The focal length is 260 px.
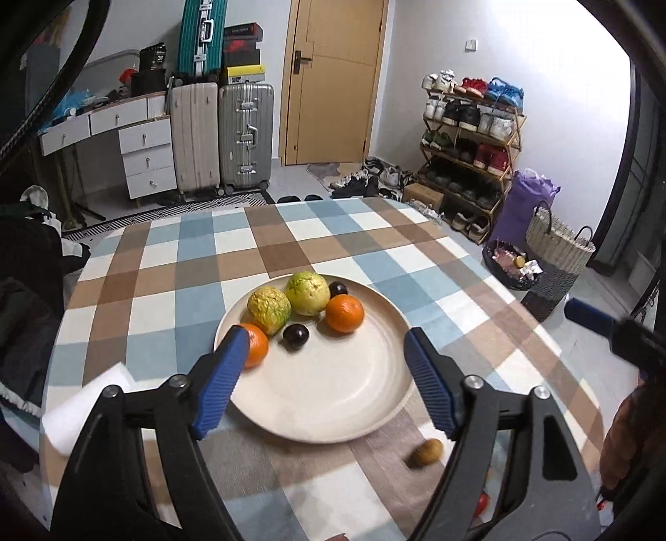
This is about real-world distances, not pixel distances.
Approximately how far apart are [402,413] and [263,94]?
2.195m

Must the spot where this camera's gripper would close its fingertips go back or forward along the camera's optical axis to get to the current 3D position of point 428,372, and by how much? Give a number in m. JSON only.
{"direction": "back", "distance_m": 0.041}

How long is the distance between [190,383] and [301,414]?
0.610ft

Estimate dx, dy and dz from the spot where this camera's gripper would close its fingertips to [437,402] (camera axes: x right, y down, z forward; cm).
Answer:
(4.1, 1.7, -5.3)

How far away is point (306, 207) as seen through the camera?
1.963 ft

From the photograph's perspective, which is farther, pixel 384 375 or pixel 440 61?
pixel 440 61

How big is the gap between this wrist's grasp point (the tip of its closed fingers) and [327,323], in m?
0.194

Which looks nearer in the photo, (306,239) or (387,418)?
(387,418)

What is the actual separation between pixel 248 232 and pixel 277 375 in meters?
0.307

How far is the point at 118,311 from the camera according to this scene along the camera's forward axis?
28.3 cm

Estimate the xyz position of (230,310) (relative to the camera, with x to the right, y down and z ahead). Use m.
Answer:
(-0.113, 0.057, 0.285)

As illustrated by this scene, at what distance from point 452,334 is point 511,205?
146.9 centimetres

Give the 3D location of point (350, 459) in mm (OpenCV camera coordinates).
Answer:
(22, 187, 189)

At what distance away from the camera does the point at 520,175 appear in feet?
3.982

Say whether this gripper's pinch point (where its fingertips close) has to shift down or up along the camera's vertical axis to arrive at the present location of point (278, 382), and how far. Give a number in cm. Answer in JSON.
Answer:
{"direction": "down", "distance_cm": 9.3}

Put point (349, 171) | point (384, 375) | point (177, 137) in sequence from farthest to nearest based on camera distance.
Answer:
point (349, 171) → point (177, 137) → point (384, 375)

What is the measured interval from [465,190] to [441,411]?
1.972 m

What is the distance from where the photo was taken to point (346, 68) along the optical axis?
7.741ft

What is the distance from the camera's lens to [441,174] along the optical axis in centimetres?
188.0

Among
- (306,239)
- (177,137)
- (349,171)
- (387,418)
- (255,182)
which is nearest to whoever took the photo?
(387,418)

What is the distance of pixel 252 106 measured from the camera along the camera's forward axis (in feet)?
5.667

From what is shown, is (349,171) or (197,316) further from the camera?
(349,171)

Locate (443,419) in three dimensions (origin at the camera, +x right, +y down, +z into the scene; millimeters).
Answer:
(41, 55, 70)

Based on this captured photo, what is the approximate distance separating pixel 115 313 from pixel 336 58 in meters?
3.123

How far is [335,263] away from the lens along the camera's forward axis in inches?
17.08

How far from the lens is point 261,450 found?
0.616ft

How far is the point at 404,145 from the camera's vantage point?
266.3 cm
